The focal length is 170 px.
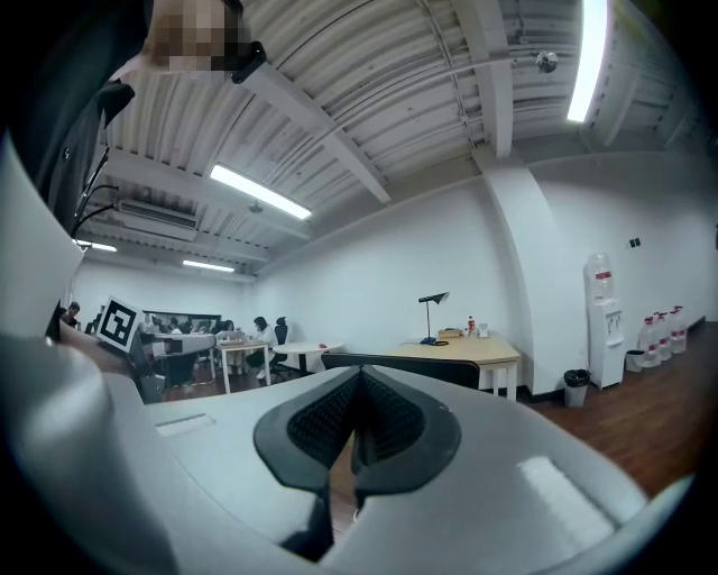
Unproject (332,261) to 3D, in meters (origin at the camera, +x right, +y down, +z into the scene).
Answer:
(-0.536, -0.384, 3.024)

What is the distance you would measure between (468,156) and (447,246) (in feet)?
4.459

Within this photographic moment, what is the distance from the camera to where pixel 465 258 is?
1.846 metres

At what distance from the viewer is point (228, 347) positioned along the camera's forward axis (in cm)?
205.3

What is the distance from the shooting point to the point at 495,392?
4.528 ft

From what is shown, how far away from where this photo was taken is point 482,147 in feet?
5.094

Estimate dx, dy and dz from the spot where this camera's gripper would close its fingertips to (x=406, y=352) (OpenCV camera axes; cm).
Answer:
(39.0, 54.9, 126.6)

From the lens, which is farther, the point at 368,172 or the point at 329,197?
the point at 329,197

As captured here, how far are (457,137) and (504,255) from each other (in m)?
1.563

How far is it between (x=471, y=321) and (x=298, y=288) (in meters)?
3.183

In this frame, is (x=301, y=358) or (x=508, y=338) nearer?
(x=508, y=338)

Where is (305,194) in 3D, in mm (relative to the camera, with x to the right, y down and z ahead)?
(-921, -1424, 2504)

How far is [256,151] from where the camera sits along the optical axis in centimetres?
154.5

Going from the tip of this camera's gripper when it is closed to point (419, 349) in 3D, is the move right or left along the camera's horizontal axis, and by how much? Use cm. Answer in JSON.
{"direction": "right", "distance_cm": 51.2}

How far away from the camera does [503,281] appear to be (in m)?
1.582

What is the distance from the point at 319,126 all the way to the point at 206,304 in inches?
213.22

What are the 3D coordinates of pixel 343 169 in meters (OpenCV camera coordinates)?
(-0.256, -1.582, 2.100)

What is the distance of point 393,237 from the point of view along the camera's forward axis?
2.404 meters

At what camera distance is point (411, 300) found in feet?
7.143

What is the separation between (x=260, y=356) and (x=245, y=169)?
312.3cm

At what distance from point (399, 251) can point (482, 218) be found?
116.4 centimetres

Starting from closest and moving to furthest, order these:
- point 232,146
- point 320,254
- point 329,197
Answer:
point 232,146 < point 329,197 < point 320,254

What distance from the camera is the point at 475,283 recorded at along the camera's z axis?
175.9 centimetres

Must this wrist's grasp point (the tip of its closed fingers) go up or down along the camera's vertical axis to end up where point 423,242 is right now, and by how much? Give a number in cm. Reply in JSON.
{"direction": "up", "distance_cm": 59.0}

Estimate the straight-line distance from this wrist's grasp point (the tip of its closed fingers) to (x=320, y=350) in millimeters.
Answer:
1976

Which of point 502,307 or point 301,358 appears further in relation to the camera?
point 301,358

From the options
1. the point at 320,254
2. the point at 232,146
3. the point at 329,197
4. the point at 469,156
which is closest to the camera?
the point at 232,146
